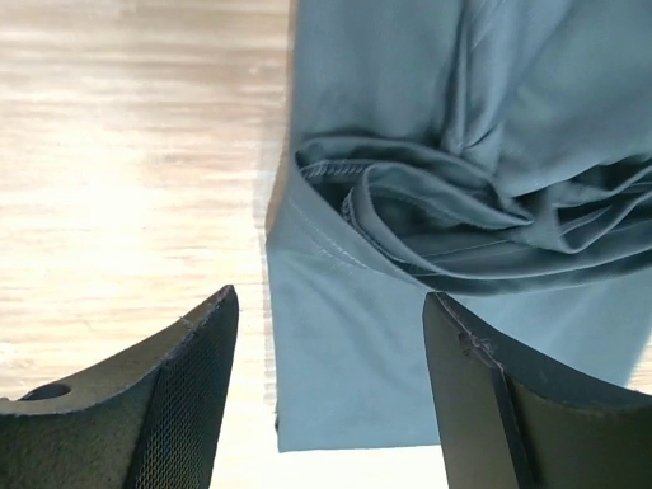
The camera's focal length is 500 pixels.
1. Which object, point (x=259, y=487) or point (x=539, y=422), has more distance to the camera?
point (x=259, y=487)
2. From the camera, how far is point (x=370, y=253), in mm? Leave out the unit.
205
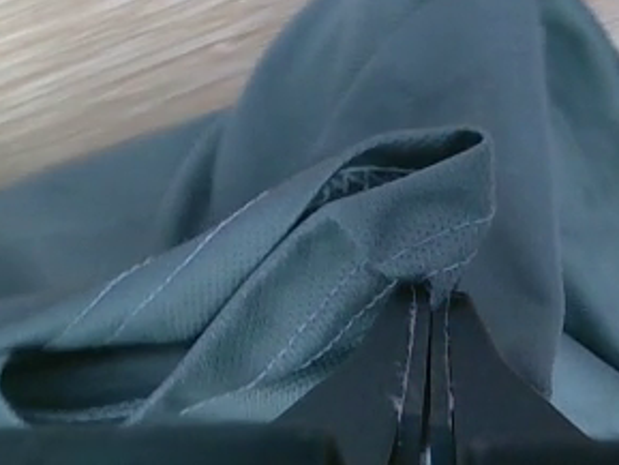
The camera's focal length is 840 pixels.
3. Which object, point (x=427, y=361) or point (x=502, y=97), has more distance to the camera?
point (x=502, y=97)
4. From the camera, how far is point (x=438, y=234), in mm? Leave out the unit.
149
